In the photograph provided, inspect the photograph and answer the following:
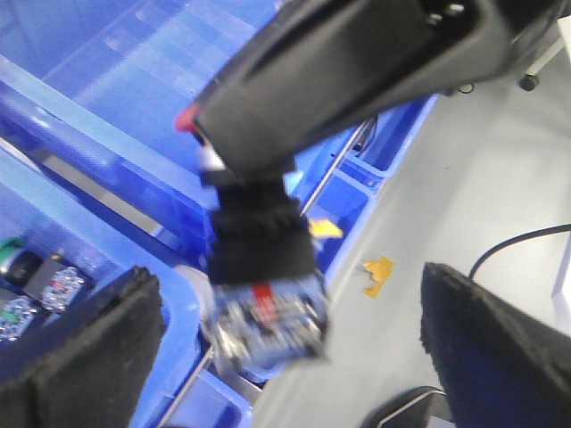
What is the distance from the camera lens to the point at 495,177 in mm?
1438

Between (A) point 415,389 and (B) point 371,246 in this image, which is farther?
(B) point 371,246

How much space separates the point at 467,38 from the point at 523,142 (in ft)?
5.296

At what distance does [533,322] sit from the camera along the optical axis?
0.079m

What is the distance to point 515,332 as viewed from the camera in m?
0.076

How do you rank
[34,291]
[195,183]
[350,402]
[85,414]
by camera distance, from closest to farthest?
1. [85,414]
2. [195,183]
3. [34,291]
4. [350,402]

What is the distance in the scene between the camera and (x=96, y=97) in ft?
1.556

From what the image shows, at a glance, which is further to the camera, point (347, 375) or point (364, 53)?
point (347, 375)

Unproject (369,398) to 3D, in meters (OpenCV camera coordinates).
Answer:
(0.209, 0.511, 1.103)

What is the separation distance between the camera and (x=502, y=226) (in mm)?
1359

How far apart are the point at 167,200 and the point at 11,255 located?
16.3 centimetres

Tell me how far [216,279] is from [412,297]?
3.929ft

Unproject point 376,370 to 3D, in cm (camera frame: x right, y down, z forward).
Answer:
(23.1, 45.5, 113.5)

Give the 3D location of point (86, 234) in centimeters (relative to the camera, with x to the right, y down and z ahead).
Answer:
(-11.3, 2.3, 24.9)

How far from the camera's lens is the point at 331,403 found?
1093mm

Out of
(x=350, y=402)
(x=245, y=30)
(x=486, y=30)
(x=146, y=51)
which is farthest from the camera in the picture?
(x=350, y=402)

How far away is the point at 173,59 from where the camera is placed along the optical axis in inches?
20.40

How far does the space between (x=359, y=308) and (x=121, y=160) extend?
102.3cm

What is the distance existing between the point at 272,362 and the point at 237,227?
4.5cm

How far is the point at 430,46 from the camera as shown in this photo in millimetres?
109

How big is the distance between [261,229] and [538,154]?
1.620 m

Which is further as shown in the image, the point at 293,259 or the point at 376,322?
the point at 376,322

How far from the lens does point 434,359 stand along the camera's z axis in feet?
0.344
